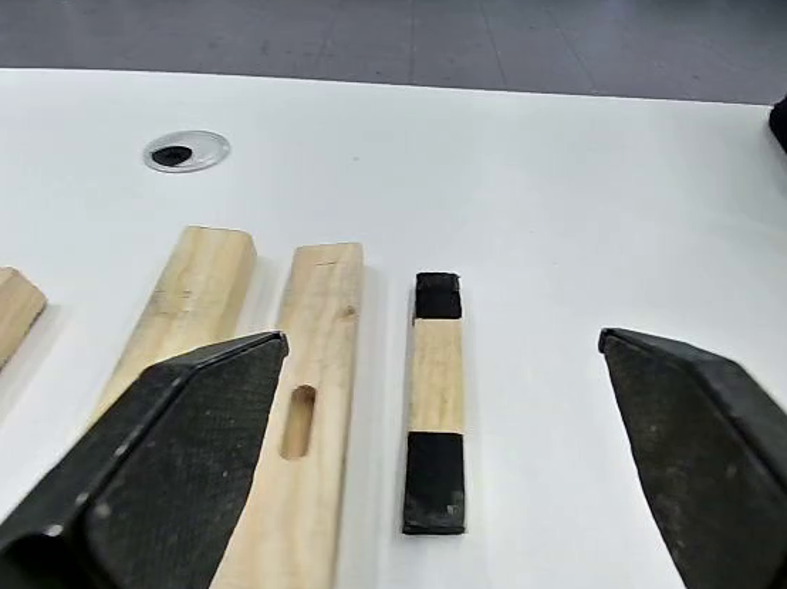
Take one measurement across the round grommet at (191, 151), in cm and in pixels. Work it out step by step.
Actual size ≈ 5.9 cm
Opposite edges: (144, 151), (229, 151)
Size in pixels = 229 - 144 = 85 px
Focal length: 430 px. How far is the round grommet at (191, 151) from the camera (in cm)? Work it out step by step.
Distance from the camera = focal length * actual size / size in pixels = 430 * 5.9 / 85 = 29.8 cm
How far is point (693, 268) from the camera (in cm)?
27.4
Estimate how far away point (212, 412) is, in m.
0.07
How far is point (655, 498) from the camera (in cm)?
7.6
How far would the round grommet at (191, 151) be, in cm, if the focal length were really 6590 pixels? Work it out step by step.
Distance from the camera = focal length * actual size / size in pixels = 6590 * 5.9 / 85 = 457.4 cm
